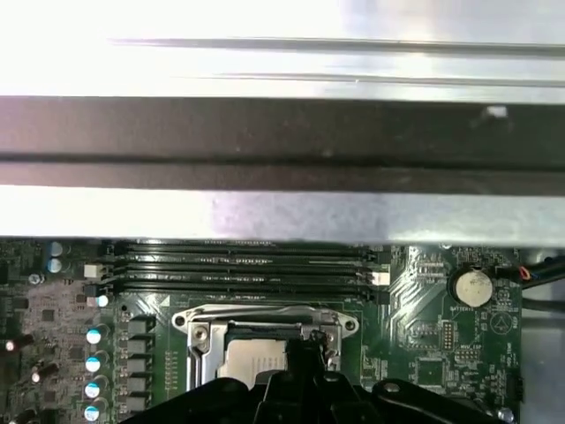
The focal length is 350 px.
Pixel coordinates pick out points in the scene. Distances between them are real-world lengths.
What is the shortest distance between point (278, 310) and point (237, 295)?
24 mm

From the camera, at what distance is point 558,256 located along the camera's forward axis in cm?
20.8

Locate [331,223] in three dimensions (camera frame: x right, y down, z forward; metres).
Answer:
(0.006, 0.001, 0.045)

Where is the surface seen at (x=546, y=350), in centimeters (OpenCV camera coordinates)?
(16.0, 8.0, 20.9)

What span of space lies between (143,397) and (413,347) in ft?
0.50

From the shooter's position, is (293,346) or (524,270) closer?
(293,346)

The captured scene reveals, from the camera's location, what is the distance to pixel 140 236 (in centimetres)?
4.5

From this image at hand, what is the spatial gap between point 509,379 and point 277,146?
0.22 meters

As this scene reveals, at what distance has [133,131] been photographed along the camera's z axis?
0.04 meters

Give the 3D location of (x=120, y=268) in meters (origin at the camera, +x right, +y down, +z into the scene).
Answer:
(-0.089, 0.029, 0.192)

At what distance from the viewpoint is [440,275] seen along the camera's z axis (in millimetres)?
196

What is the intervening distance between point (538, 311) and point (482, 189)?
0.722ft

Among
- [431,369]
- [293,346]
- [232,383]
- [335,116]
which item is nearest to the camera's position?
[335,116]

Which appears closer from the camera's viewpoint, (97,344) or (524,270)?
(524,270)

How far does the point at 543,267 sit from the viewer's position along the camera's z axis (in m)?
0.20

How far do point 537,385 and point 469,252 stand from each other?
0.10 m

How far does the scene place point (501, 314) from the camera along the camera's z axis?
195mm

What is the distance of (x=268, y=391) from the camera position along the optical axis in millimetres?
99

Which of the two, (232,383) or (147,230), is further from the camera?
(232,383)

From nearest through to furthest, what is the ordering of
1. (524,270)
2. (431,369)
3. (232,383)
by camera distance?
1. (232,383)
2. (524,270)
3. (431,369)

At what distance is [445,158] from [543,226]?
0.02 m

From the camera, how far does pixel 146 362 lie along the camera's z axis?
19.0cm

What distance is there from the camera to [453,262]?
19.6 cm
